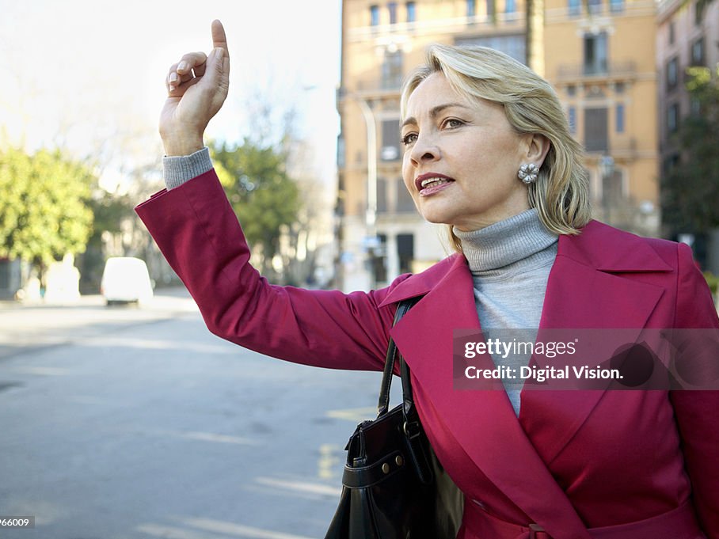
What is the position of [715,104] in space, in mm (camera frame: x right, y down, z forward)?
(11374, -5288, 22147)

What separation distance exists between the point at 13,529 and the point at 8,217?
2907 cm

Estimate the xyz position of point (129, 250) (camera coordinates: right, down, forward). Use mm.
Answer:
(-18092, -1495, 55475)

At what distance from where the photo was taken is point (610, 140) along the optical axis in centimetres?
3711

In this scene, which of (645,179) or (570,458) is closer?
(570,458)

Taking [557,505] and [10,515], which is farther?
[10,515]

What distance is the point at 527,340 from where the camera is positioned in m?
1.65

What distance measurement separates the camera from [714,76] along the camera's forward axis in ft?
75.8

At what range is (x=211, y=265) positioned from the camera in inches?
65.4

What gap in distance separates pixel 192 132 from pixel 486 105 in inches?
27.4

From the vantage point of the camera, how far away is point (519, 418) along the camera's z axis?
1557 mm

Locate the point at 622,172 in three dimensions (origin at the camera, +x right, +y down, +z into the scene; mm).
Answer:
(14078, -5207, 37158)

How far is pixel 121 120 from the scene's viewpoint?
108 feet

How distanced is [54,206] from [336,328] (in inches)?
1315

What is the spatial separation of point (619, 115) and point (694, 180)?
13.8 meters

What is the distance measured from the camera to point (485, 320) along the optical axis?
68.5 inches

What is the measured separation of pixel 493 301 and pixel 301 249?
7239cm

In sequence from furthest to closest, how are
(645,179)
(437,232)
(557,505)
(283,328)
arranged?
(645,179), (437,232), (283,328), (557,505)

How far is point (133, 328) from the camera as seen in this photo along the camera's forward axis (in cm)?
1798

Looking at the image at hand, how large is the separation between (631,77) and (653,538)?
3889 cm

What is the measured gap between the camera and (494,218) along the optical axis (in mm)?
1765

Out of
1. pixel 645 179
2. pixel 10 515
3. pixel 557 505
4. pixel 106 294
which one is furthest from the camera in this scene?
pixel 645 179

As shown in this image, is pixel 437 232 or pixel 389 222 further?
pixel 389 222
